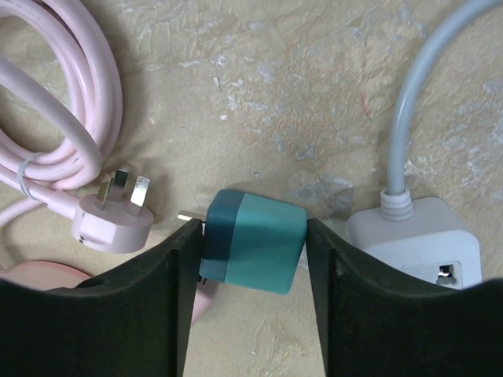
Sweeping a sheet leftward across the whole view, which ends up covered first: the teal adapter or the plug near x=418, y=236?
A: the teal adapter
B: the plug

B

Would the teal adapter have to move rightward in the image to sit directly above or below the plug?
A: yes
B: no

A

